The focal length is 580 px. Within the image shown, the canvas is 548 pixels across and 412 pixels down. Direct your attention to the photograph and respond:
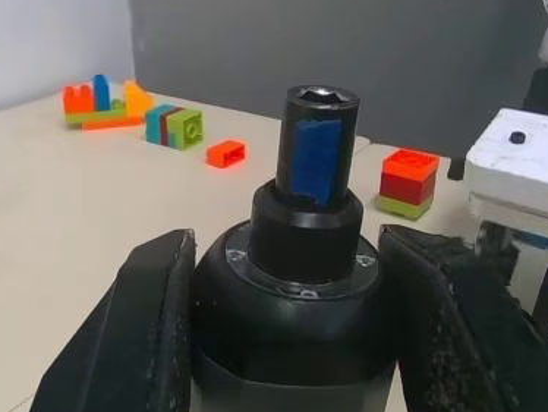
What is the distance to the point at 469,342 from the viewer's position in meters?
0.07

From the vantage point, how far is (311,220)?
0.08 m

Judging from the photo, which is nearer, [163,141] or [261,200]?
[261,200]

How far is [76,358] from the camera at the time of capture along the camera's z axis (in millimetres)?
66

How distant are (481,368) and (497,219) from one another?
179mm

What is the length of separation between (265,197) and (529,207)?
15.7 centimetres

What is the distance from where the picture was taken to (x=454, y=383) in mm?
69

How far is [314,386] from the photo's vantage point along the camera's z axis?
8.1 centimetres

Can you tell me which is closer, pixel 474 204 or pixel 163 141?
pixel 474 204

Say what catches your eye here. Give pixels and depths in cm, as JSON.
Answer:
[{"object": "open socket", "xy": [321, 103], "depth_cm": 7.6}]

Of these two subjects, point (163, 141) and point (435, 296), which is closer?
point (435, 296)

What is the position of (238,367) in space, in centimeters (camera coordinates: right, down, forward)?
(-0.5, 2.3, 8.2)

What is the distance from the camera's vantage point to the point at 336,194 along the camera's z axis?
8.0 cm

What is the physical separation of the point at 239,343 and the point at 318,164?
2.7 cm

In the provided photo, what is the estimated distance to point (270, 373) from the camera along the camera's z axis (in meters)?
0.08

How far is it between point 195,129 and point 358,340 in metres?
0.51

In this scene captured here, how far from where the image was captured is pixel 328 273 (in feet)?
0.27

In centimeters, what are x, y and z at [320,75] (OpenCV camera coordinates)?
(5.6, -16.0, 71.1)
